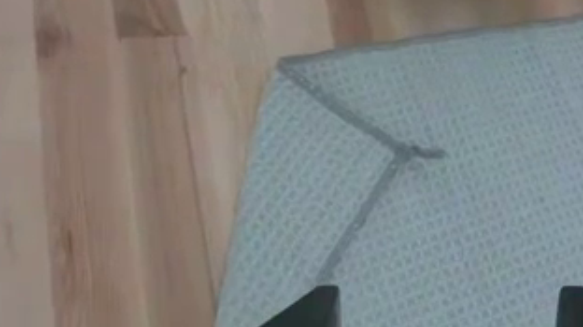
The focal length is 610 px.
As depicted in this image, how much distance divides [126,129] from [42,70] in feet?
0.19

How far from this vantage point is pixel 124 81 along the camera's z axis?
376mm

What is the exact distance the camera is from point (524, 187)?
1.224ft

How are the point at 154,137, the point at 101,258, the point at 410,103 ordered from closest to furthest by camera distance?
the point at 101,258 < the point at 154,137 < the point at 410,103

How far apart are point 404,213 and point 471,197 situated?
0.05 meters

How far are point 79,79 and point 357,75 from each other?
0.16 metres

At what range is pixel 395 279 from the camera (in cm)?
34.1

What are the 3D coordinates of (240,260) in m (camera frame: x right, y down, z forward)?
(-0.027, 0.053, 0.336)

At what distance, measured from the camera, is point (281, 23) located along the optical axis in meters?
0.41

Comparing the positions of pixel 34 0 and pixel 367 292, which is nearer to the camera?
pixel 367 292

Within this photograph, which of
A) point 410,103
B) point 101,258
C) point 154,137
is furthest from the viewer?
point 410,103

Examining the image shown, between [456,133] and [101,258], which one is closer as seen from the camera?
[101,258]

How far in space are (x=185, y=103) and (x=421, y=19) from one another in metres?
0.17

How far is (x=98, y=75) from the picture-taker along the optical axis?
37.6cm

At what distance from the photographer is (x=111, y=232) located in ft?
1.11

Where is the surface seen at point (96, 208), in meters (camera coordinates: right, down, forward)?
(-0.102, 0.025, 0.344)

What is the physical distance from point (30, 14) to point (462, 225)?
283 mm

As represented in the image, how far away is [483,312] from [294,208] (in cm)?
12.6

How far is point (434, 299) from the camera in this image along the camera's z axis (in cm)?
33.9

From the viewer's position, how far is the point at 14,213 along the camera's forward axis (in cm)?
33.9

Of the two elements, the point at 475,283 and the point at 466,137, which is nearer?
the point at 475,283

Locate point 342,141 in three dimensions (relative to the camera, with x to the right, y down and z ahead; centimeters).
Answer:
(3.2, -1.3, 37.1)

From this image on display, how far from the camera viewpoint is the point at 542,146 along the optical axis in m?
0.39
